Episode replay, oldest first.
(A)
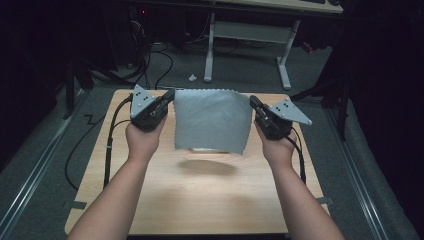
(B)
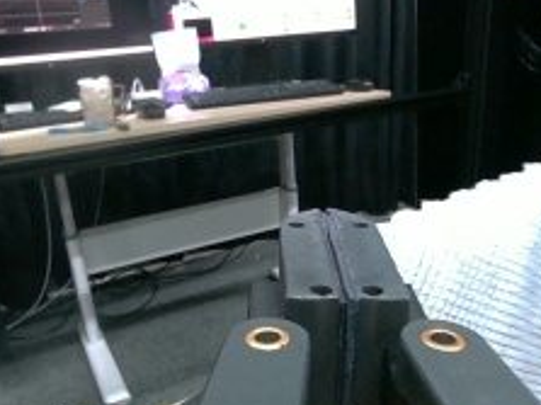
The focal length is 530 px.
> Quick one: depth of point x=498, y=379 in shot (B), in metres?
0.06 meters.
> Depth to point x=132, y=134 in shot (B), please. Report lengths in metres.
1.10 meters.
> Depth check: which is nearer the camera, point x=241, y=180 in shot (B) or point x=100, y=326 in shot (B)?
Point x=100, y=326 in shot (B).
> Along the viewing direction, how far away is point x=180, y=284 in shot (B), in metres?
2.03 meters.
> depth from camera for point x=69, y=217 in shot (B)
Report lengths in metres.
1.50 meters.
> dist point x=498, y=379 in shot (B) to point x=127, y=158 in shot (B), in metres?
1.00 meters.
